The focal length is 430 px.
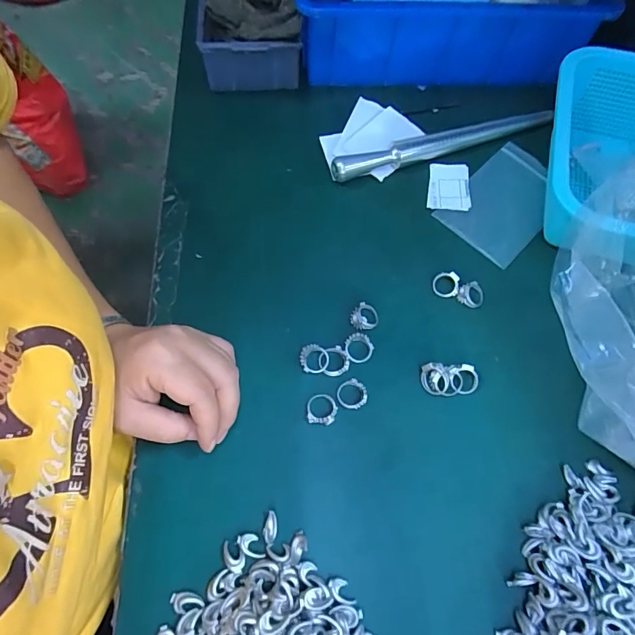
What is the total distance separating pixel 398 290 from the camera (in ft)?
1.162

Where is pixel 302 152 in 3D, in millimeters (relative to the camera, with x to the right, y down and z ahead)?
(-15, -158, 411)

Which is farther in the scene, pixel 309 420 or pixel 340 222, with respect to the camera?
pixel 340 222

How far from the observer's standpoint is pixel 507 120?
1.363 ft

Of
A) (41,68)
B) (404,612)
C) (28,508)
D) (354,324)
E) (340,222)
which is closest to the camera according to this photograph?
(28,508)

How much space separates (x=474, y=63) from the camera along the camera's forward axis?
0.422 meters

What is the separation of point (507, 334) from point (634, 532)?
6.03 inches

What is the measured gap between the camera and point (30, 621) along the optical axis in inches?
7.05

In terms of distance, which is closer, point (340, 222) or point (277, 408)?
point (277, 408)

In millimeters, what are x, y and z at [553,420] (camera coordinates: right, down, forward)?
(180, 79, 327)

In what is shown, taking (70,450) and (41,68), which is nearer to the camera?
(70,450)

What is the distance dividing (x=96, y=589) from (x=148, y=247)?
3.566 ft

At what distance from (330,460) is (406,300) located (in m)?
0.140

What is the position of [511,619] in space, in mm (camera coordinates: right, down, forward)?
(123, 192, 272)

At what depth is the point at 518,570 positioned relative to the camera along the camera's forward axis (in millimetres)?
282

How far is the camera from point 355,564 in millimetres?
280

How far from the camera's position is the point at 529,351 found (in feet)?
1.128

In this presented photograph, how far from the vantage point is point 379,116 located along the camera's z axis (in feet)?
1.377

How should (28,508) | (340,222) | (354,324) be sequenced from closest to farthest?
1. (28,508)
2. (354,324)
3. (340,222)

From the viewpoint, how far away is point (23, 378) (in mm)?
191

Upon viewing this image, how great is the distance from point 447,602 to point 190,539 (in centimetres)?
17.2

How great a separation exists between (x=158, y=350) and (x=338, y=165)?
0.743 ft

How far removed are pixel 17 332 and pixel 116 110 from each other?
1.645 meters
